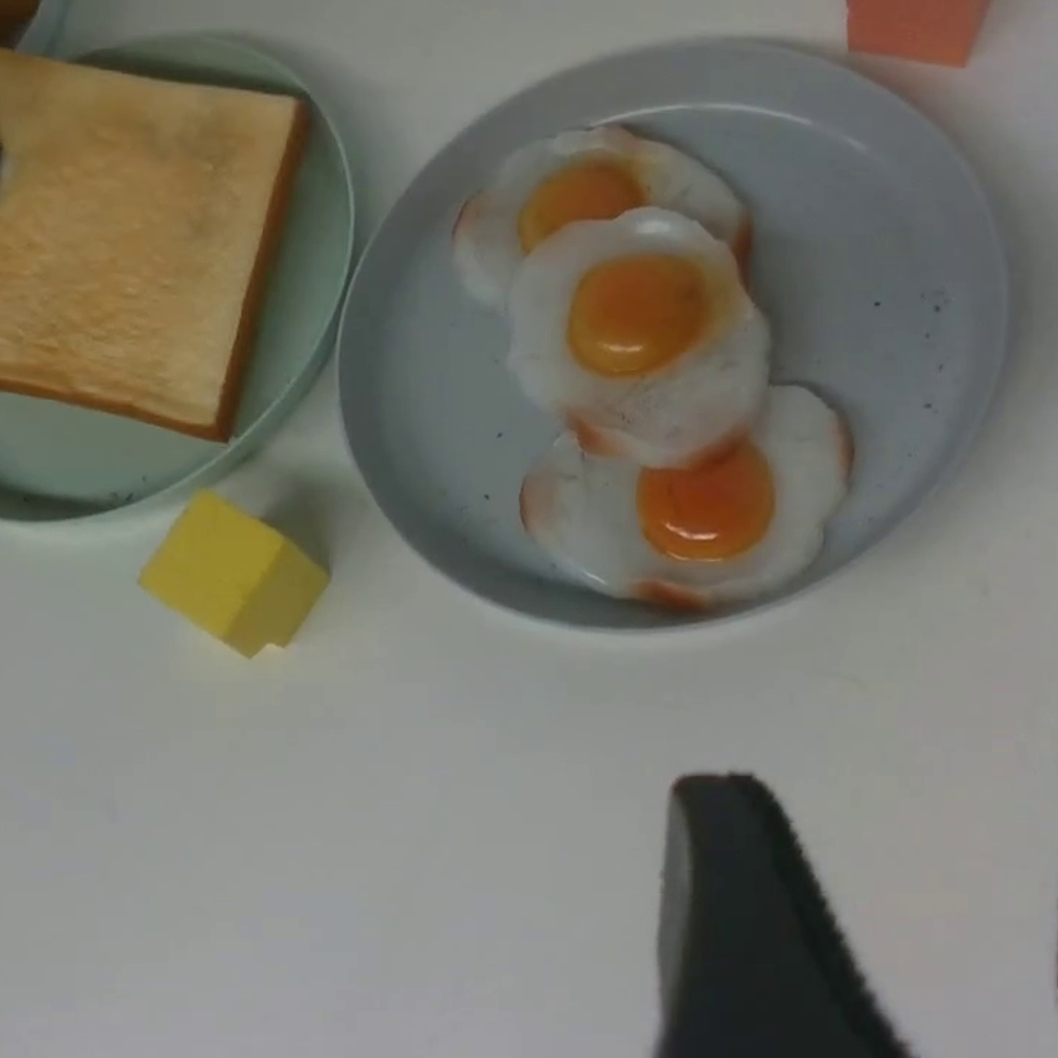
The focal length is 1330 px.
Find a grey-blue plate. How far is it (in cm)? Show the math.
Pixel: (876, 266)
Endpoints: (350, 443), (997, 228)
Apparent size = sqrt((997 - 350)^2 + (443 - 228)^2) = 682 px
Real size: about 18.7 cm
Depth = focal length * real size / apparent size = 1330 * 18.7 / 682 = 36.5 cm
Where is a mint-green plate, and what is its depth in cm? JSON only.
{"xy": [21, 457], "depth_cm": 45.9}
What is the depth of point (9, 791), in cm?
41.8
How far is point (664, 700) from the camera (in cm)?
36.0
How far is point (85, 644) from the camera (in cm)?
42.7
